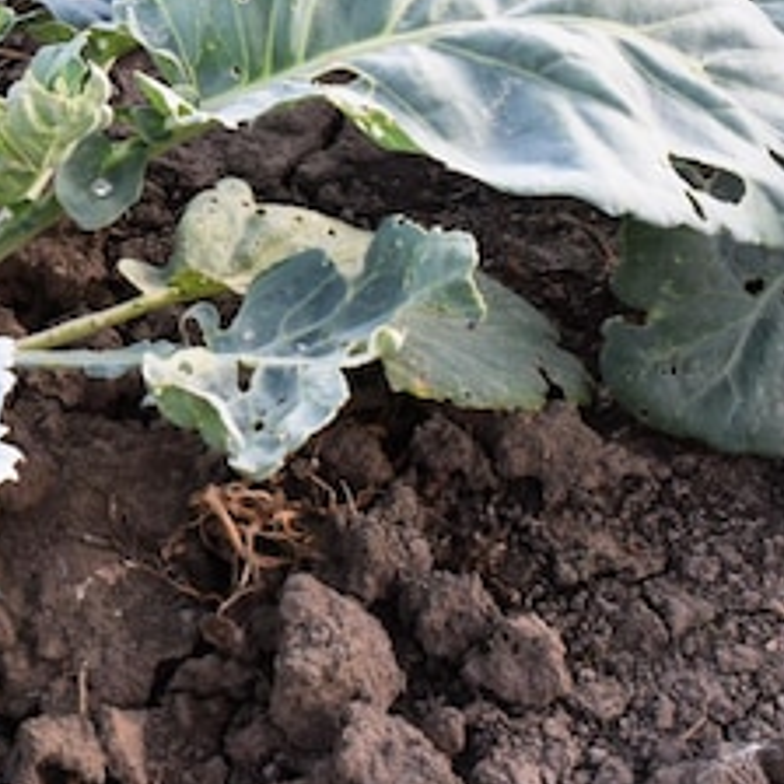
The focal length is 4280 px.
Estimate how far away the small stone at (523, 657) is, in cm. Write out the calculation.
Edge pixels: (462, 670), (569, 669)
Real span ≈ 3.1 cm
Span in the image = √((569 - 462)² + (670 - 669)²) = 107 px
Depth = focal length · real span / span in the image = 4280 · 3.1 / 107 = 124.0 cm
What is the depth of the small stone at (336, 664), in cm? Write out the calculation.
Edge pixels: (312, 576), (312, 754)
Real span ≈ 5.2 cm
Span in the image = 754 - 576 = 178 px
Depth = focal length · real span / span in the image = 4280 · 5.2 / 178 = 125.0 cm
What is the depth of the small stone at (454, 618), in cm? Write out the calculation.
Edge pixels: (399, 614), (499, 614)
Real span ≈ 2.9 cm
Span in the image = 499 - 399 = 100 px
Depth = focal length · real span / span in the image = 4280 · 2.9 / 100 = 124.1 cm
